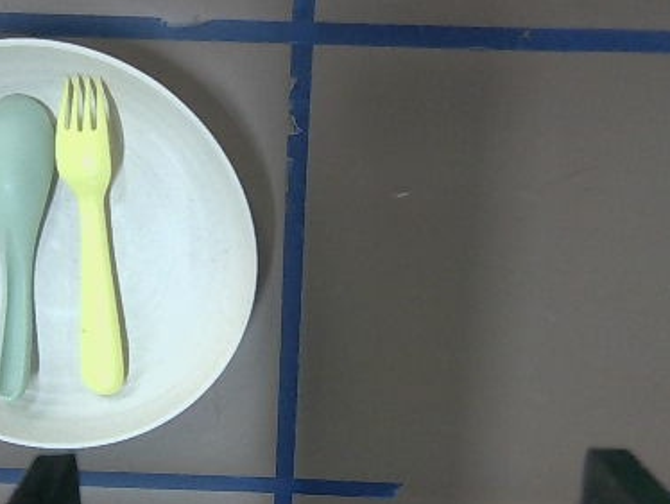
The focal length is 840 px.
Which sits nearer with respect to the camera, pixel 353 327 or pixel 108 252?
pixel 108 252

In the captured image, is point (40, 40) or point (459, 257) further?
point (459, 257)

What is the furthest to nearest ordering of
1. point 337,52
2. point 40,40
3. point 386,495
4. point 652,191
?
point 386,495 > point 652,191 > point 337,52 > point 40,40

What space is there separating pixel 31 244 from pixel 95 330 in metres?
0.052

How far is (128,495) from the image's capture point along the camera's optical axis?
45.0 centimetres

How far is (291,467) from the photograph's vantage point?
44.7cm

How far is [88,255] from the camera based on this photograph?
1.287 ft

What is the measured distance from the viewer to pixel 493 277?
41.9cm

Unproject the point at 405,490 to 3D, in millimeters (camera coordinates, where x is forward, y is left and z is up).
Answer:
(454, -38, -129)

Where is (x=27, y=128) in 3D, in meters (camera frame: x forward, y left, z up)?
(0.373, 0.140, 0.056)

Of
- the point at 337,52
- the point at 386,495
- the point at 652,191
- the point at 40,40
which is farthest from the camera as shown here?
the point at 386,495

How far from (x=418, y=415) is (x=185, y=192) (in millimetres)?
167

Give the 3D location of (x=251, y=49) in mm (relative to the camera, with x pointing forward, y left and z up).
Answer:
(381, 38, 92)

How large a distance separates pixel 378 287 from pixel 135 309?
122 mm

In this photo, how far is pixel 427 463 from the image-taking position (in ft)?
1.475

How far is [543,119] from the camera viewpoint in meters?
0.396

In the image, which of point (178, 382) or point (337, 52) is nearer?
point (337, 52)

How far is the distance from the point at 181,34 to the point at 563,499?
312 mm

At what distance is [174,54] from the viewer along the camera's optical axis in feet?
1.248

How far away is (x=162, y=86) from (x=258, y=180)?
0.068 meters

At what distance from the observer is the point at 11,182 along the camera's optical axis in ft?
1.226

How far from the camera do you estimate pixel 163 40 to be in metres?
0.378

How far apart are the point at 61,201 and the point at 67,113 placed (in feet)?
0.152
